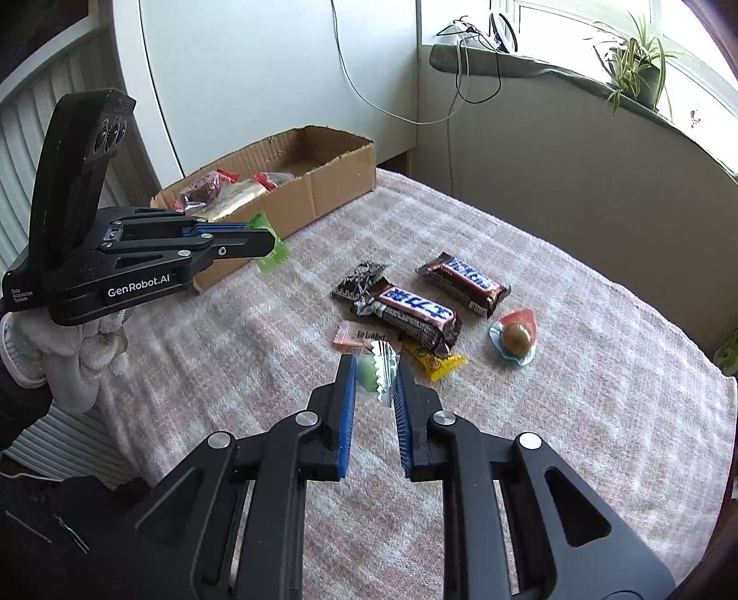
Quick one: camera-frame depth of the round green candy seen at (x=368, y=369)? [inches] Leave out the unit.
4.8

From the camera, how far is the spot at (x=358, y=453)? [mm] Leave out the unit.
153

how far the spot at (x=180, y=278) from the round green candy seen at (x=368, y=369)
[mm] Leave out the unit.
101

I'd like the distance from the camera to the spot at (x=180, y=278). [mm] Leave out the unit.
117

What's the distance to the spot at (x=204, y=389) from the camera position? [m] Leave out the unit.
0.178

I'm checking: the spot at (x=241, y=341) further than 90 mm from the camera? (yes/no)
Yes

